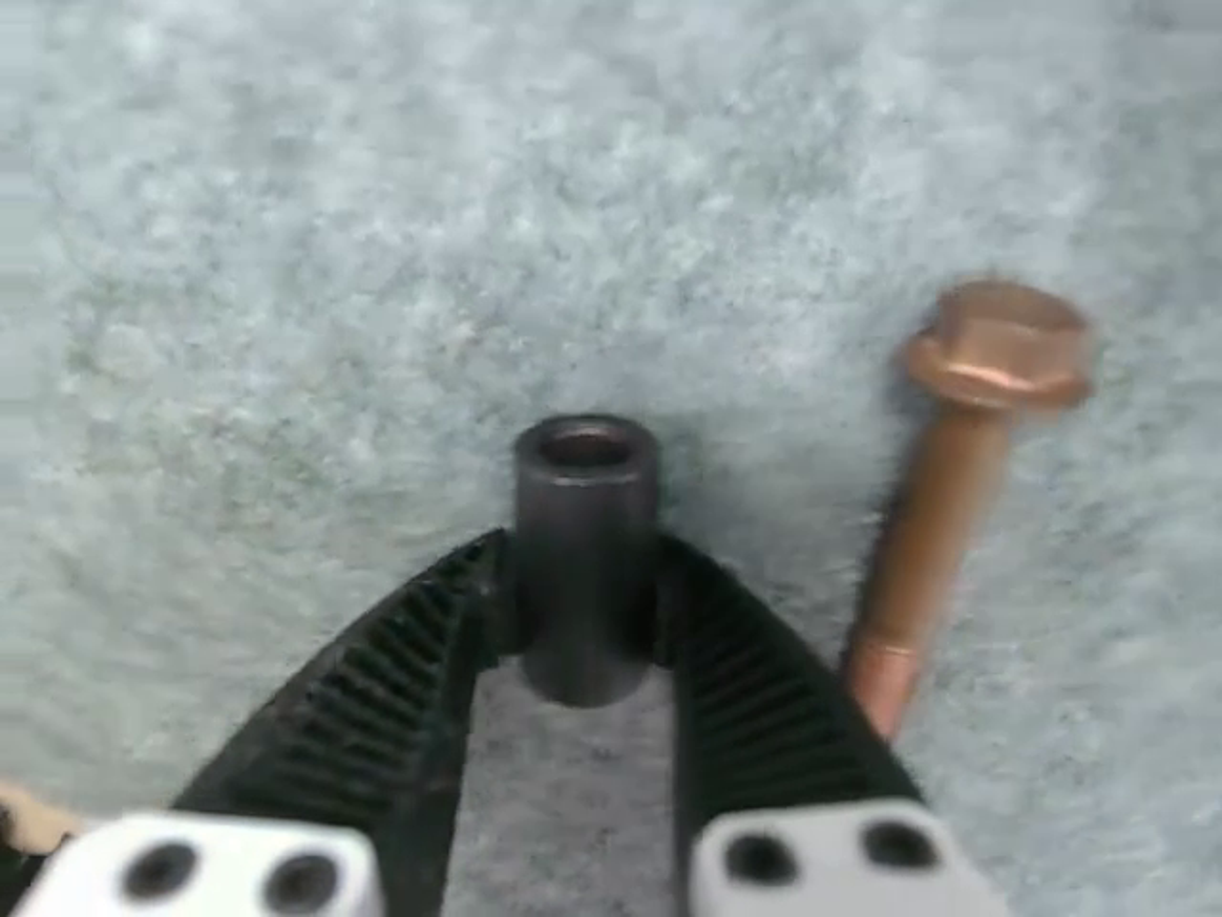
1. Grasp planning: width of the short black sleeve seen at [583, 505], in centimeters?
~1.9 centimeters
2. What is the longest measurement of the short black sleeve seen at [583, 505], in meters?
~0.037 meters
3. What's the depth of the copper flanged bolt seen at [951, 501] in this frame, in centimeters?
~10.9 centimeters
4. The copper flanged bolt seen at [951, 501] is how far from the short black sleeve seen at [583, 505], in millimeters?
~47 millimeters
